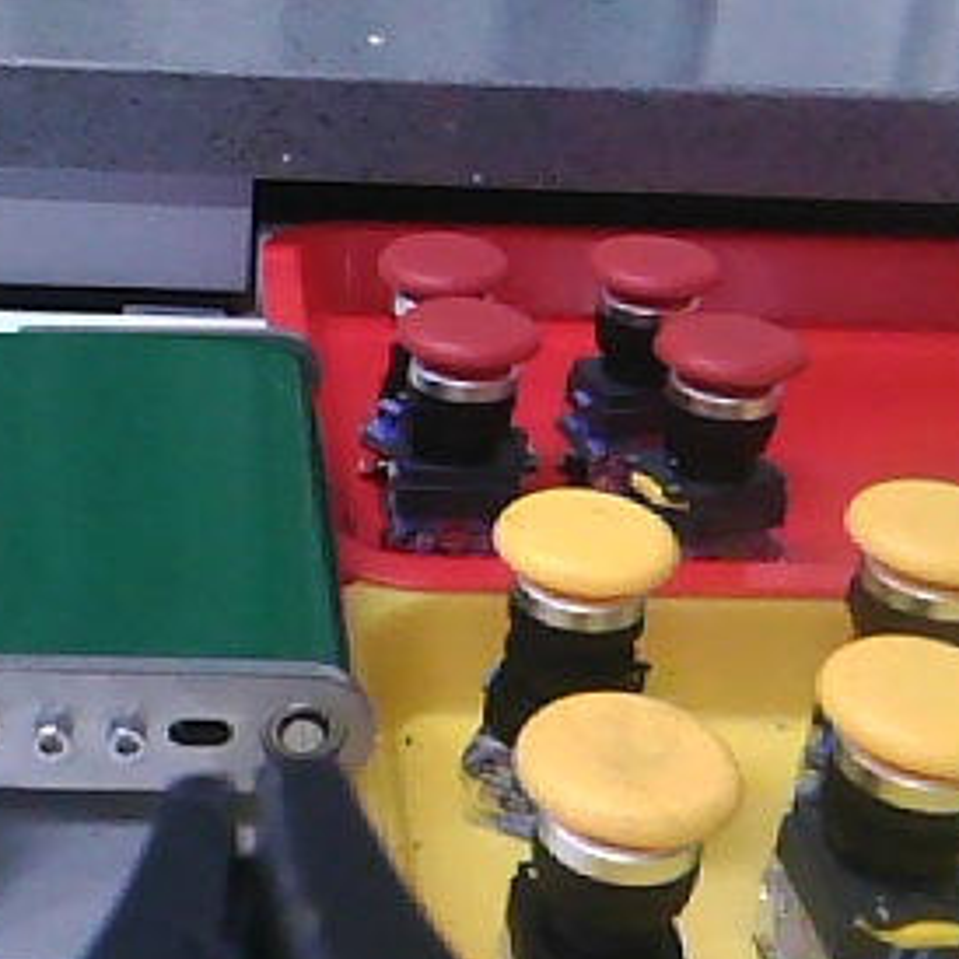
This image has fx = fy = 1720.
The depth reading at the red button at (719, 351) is 0.443 m.
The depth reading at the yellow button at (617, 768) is 0.293 m.
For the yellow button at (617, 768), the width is 0.037 m.
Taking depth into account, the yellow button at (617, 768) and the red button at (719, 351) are 0.179 m apart.
